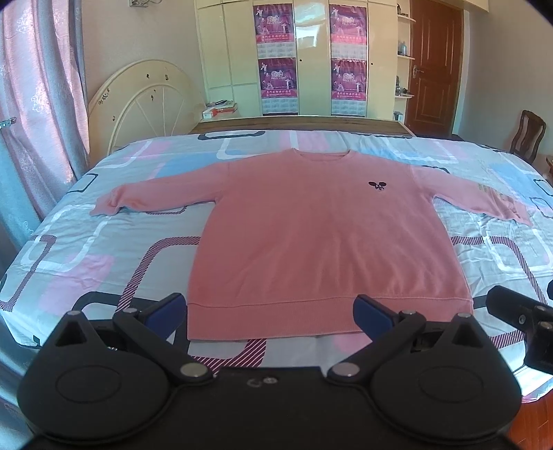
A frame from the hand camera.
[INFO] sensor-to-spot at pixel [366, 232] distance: 46.1 cm
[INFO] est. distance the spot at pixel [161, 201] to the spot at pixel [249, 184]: 22.2 cm
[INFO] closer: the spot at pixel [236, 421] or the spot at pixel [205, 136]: The spot at pixel [236, 421]
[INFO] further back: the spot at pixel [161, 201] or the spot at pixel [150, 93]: The spot at pixel [150, 93]
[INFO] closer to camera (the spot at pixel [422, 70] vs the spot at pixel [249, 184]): The spot at pixel [249, 184]
